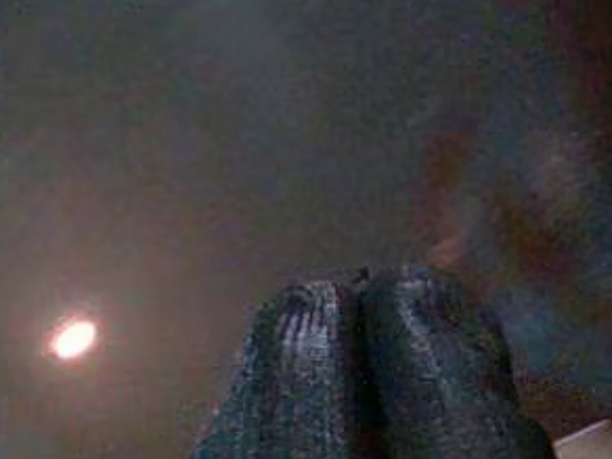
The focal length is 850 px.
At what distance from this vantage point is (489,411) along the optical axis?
0.071 metres

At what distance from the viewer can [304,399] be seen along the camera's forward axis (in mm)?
72

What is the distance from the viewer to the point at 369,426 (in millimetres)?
71

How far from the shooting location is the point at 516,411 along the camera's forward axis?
0.074 metres

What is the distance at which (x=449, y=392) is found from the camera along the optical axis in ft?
0.240

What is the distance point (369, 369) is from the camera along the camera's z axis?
0.080 meters
